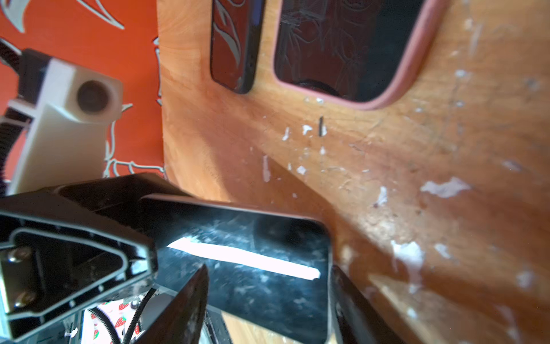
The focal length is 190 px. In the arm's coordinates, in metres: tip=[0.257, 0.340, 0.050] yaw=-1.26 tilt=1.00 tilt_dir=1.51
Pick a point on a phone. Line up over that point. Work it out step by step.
Phone: at (352, 47)
Going straight down, the gripper lands at: (287, 265)
Gap right in the image ≈ 0.024 m
Gap up in the image ≈ 0.095 m
Image right, in the arm's axes = (cos(yaw), sin(yaw)) = (cos(-1.26), sin(-1.26)) = (0.306, -0.952)
Image up, in the arm's axes = (-sin(yaw), cos(yaw)) = (0.952, 0.306)
Move = gap right × image right + gap up × image up = 0.024 × (0.306, -0.952) + 0.095 × (0.952, 0.306) = (0.098, 0.006) m
Goal = tip + move = (0.257, 0.340) + (0.098, 0.006) = (0.355, 0.346) m
Length of the move = √(0.098² + 0.006²) = 0.098 m
Already lined up (within 0.02 m)? 0.098 ≥ 0.02, so no
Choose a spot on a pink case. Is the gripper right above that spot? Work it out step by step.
Pink case: at (377, 103)
Going straight down, the gripper lands at: (287, 265)
Gap right in the image ≈ 0.034 m
Gap up in the image ≈ 0.074 m
Image right, in the arm's axes = (cos(yaw), sin(yaw)) = (cos(-1.26), sin(-1.26)) = (0.306, -0.952)
Image up, in the arm's axes = (-sin(yaw), cos(yaw)) = (0.952, 0.306)
Move = gap right × image right + gap up × image up = 0.034 × (0.306, -0.952) + 0.074 × (0.952, 0.306) = (0.081, -0.010) m
Goal = tip + move = (0.257, 0.340) + (0.081, -0.010) = (0.338, 0.330) m
Length of the move = √(0.081² + (-0.010)²) = 0.082 m
Lined up (within 0.02 m)? 0.082 ≥ 0.02, so no
